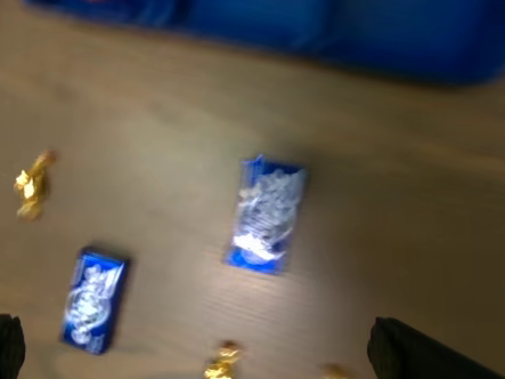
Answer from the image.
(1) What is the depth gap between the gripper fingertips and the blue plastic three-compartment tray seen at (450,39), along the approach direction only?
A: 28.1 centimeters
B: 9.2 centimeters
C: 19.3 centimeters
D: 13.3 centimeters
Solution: C
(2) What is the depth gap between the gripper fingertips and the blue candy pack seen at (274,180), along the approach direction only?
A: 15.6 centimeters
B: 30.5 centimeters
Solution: A
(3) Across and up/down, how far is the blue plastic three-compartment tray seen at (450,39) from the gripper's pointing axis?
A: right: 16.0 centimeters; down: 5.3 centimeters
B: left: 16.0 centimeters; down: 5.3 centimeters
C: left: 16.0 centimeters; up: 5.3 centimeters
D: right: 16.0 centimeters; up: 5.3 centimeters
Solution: D
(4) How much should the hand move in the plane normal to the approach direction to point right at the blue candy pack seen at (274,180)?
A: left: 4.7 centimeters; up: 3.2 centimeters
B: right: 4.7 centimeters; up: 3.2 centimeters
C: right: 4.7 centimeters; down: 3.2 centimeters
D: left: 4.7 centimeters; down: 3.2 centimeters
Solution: C
